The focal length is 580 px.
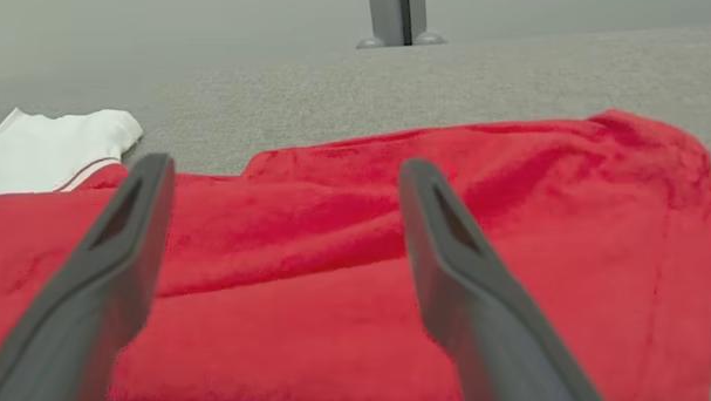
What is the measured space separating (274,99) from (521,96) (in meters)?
0.141

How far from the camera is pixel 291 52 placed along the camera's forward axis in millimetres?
713

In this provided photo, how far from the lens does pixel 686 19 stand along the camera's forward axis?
62.1 cm

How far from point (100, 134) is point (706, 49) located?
1.146 ft

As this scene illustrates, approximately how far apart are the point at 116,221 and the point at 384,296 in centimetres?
11.5

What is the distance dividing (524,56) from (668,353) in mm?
223

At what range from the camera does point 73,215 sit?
0.229m

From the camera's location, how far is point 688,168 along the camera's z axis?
0.732ft

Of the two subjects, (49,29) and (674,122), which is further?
(49,29)

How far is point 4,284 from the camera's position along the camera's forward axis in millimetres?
206

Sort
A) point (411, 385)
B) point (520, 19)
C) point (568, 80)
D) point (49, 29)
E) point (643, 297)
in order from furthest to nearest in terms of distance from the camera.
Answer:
point (49, 29) → point (520, 19) → point (568, 80) → point (643, 297) → point (411, 385)

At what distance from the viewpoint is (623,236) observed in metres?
0.214

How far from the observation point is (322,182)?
0.237 metres

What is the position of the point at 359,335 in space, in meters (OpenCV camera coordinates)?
(0.001, 0.041, 0.178)

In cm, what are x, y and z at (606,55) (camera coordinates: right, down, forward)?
(14.6, -8.5, 34.2)

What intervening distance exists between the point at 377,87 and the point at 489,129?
106 mm

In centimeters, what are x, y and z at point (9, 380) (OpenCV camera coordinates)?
(-3.8, 2.0, 6.1)

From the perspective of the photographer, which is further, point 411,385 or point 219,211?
point 219,211

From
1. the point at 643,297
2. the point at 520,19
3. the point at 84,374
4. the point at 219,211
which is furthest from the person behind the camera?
the point at 520,19

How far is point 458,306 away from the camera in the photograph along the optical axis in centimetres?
8.2

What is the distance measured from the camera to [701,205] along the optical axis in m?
0.215

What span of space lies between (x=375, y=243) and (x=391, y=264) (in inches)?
0.56

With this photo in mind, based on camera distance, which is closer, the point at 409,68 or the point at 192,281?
the point at 192,281
